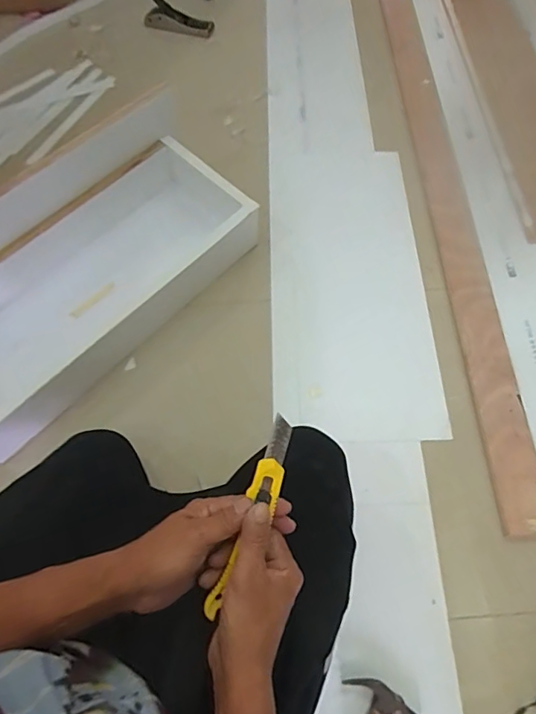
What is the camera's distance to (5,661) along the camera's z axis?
14.16 inches

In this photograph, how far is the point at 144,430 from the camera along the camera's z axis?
89.1 cm

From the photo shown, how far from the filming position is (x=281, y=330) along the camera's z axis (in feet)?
3.169

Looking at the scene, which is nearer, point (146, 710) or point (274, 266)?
point (146, 710)

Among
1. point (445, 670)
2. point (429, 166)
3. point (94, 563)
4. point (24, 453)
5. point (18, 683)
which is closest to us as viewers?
point (18, 683)

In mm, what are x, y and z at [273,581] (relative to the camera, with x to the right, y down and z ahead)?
(6, 190, 411)

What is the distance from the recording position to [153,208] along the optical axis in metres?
1.026

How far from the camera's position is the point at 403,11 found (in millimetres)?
1392

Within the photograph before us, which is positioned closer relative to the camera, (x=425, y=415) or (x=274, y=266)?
(x=425, y=415)

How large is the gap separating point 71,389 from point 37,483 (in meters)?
0.228

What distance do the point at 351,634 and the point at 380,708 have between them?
9.4 cm

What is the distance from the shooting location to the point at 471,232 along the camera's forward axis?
1.042 m

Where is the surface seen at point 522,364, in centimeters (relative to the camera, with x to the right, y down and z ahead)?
(48.3, 1.3, 88.9)

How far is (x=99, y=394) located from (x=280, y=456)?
555 millimetres

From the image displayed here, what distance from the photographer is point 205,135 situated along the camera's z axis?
1210 mm

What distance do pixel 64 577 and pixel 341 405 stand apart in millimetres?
569

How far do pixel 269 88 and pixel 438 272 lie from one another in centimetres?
68.5

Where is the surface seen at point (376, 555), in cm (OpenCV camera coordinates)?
(17.4, 31.4, 75.7)

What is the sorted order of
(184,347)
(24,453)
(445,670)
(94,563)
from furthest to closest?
(184,347), (24,453), (445,670), (94,563)

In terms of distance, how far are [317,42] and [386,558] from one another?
51.45 inches

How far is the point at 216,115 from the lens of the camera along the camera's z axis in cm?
122.0

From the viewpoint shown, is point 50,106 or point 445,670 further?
point 50,106

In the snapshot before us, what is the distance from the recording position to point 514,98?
1.274 metres
